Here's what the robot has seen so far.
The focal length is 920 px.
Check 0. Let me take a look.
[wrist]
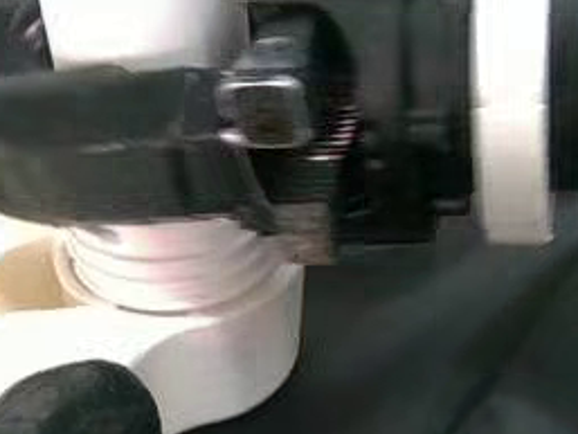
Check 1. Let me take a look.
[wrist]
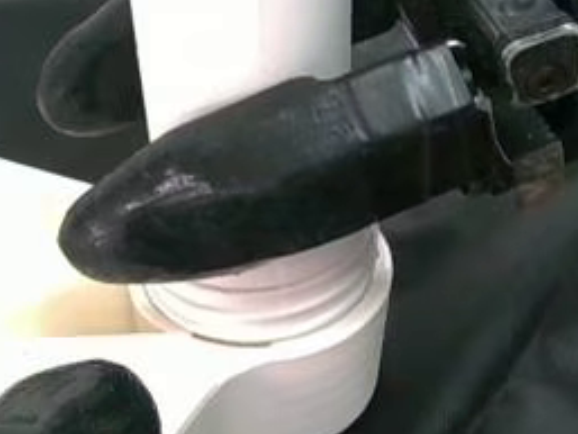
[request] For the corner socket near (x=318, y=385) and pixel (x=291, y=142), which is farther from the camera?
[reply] the corner socket near (x=318, y=385)
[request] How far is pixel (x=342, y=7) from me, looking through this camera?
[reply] approximately 14.5 cm
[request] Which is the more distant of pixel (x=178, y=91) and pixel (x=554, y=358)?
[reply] pixel (x=554, y=358)
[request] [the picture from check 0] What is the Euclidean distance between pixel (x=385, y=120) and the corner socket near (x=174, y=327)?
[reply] approximately 6.8 cm
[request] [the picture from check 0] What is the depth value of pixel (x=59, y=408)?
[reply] approximately 8.1 cm
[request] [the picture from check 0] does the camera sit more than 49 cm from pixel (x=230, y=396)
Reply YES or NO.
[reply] NO
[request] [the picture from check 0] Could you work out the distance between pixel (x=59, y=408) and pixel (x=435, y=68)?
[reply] approximately 8.1 cm
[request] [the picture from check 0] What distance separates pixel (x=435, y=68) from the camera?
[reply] approximately 13.8 cm
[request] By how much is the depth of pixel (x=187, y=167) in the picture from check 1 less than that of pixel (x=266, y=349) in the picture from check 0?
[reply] 6.7 cm
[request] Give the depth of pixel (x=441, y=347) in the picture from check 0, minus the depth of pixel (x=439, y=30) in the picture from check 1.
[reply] 7.6 cm
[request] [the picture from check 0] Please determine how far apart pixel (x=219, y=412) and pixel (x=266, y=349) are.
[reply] approximately 1.8 cm
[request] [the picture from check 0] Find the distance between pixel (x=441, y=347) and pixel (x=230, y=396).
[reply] approximately 5.8 cm
